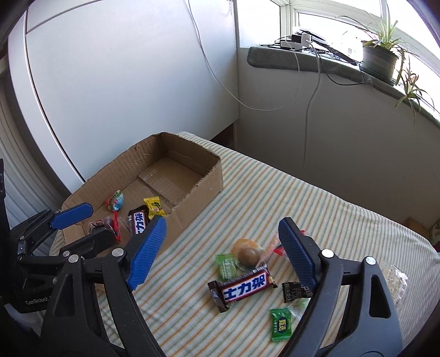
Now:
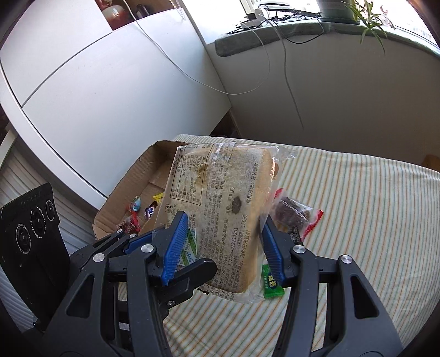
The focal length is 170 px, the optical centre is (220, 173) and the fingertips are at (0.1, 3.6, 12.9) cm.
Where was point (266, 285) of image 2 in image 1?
[275, 329]
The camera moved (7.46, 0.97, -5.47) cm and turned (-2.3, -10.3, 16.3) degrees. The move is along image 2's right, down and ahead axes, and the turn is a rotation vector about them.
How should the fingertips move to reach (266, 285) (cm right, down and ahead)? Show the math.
Match in image 1: (275, 329)
Lens distortion: too large to triangulate
Estimated depth ≈ 16.3 cm
Right of the camera ≈ 5.4 cm
Down from the camera ≈ 13.3 cm
Offset = (right, down, depth) - fingertips = (5.4, 13.3, 16.3) - (0.1, 3.6, 12.9) = (5.3, 9.7, 3.4) cm
If I closed now, would that point be between the fingertips? no
